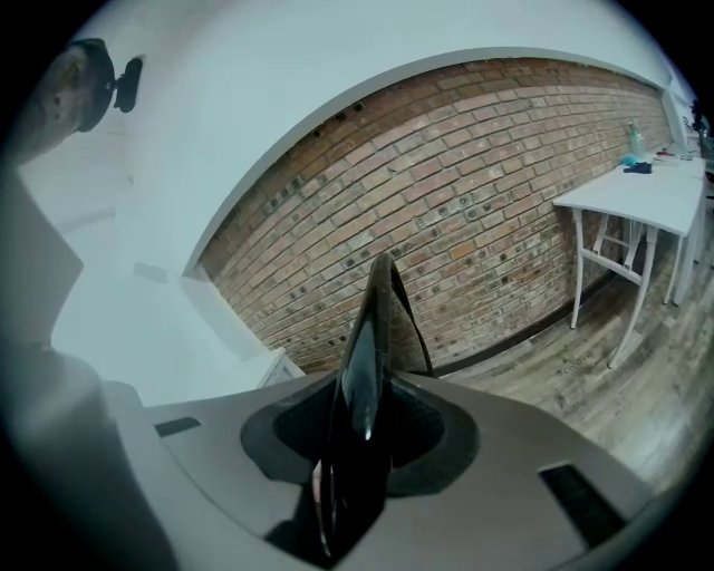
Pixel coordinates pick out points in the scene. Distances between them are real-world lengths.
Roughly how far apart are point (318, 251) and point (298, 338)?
55.5 centimetres

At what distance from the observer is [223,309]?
902mm

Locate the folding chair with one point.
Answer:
(379,300)

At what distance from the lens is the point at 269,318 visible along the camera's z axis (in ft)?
3.019

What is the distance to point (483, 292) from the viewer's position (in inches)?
26.50

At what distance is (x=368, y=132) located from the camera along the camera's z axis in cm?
47.9

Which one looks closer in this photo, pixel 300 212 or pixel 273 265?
pixel 300 212

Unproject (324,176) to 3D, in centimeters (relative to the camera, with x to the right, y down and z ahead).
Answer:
(-13.8, -43.2, 56.9)

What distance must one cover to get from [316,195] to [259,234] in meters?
0.338

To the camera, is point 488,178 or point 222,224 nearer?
point 488,178

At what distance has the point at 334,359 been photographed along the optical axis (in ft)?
3.240

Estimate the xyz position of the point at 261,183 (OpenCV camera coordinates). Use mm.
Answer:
(-427, -460, 601)

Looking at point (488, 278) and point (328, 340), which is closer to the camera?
point (488, 278)

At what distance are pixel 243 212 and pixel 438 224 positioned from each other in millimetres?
866

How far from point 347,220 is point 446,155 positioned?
450 mm

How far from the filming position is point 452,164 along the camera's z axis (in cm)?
48.6

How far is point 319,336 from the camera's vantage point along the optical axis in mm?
916

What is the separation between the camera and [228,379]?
727 millimetres
